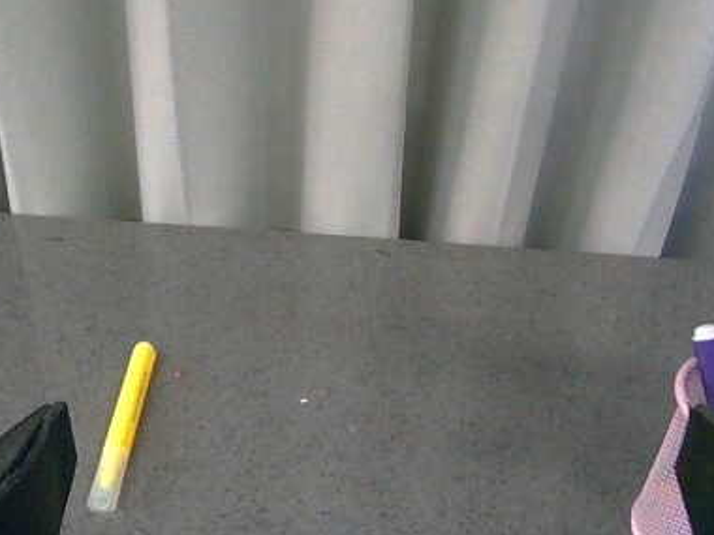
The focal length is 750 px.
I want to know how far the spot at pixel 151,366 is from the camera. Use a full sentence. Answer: In camera coordinates, the spot at pixel 151,366 has a depth of 48.3 cm.
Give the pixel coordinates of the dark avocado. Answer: I can't see the dark avocado here.
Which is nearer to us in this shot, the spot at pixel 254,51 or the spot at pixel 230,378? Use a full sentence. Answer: Of the spot at pixel 254,51 and the spot at pixel 230,378, nearest the camera position is the spot at pixel 230,378.
